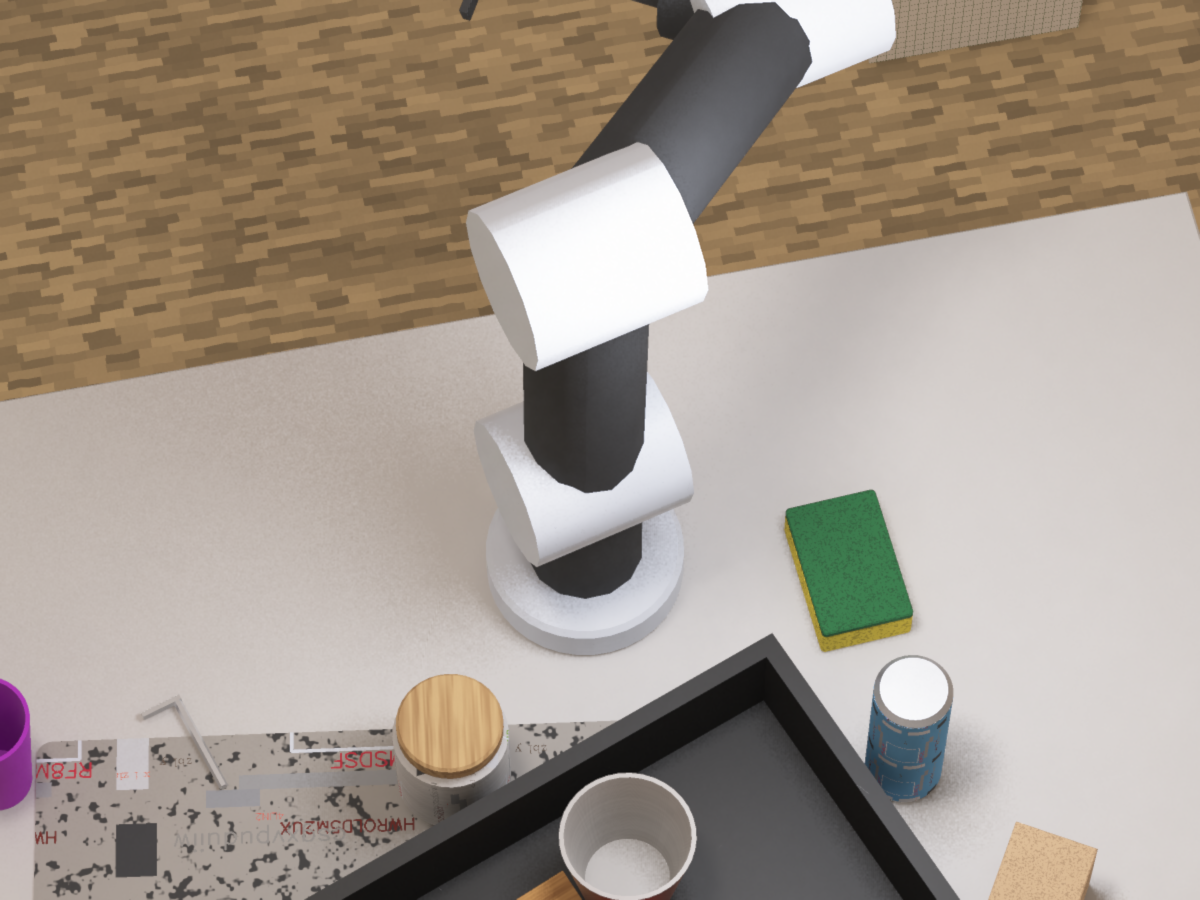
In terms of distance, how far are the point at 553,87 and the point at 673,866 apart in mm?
1371

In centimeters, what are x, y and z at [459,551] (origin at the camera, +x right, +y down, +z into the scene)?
(-9.9, 7.2, 317.0)

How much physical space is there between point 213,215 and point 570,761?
1298mm

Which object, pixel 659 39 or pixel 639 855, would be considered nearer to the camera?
pixel 639 855

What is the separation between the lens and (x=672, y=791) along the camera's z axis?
2996 mm

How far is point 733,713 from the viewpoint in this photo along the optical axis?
122.03 inches

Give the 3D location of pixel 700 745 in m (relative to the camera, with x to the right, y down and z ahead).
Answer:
(0.069, 0.204, 3.097)

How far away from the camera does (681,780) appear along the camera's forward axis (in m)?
3.085

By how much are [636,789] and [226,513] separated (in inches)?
15.09

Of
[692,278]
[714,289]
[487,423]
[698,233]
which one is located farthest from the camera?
[698,233]

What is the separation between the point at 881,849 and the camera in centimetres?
302.9

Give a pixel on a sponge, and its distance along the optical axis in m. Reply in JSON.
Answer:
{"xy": [848, 570], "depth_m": 3.127}

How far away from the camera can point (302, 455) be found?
126.22 inches

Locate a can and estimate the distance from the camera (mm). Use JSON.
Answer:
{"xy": [909, 726], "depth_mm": 2964}

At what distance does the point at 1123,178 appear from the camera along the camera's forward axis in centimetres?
420.5

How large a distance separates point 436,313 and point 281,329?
14.3 cm

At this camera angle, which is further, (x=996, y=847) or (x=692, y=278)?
(x=996, y=847)

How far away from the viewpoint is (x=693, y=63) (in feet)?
9.223

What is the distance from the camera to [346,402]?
322.6cm
